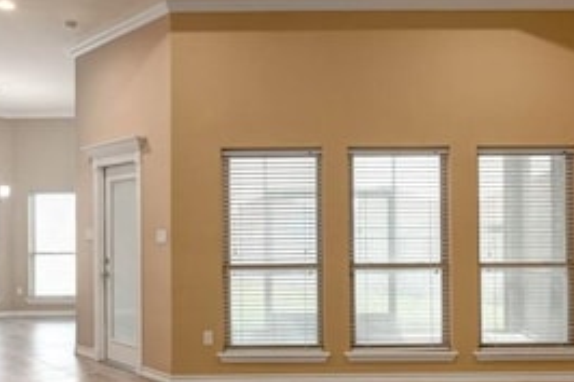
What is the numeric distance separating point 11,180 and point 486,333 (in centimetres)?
817

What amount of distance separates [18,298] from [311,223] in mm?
6809

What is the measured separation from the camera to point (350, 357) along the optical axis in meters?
4.92

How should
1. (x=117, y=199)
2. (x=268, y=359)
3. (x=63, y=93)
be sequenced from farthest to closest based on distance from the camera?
(x=63, y=93) > (x=117, y=199) > (x=268, y=359)

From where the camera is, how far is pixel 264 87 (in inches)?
203

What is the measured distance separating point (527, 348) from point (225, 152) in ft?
10.4

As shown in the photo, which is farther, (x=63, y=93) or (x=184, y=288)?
(x=63, y=93)

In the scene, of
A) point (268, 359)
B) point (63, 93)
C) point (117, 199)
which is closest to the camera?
point (268, 359)

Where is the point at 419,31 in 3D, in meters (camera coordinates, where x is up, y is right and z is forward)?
(1.39, 1.18, 5.14)

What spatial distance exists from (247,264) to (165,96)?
1.68 metres

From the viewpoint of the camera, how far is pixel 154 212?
5328mm

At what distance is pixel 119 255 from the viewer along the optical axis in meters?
5.90

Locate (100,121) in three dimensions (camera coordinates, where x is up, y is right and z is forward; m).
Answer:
(0.69, -1.94, 6.11)

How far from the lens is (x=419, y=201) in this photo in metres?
5.08

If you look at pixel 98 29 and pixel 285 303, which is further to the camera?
pixel 98 29

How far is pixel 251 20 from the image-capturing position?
17.1 feet

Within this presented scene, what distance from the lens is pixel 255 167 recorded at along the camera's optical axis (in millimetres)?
5165

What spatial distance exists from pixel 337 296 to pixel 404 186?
1147mm

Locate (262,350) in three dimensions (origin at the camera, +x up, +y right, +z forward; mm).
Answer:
(-1428, -216, 4982)

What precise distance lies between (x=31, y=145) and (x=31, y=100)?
1169 millimetres

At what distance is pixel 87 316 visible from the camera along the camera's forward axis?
635cm

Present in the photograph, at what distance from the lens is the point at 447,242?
16.4 ft

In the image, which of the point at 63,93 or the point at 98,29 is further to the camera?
the point at 63,93
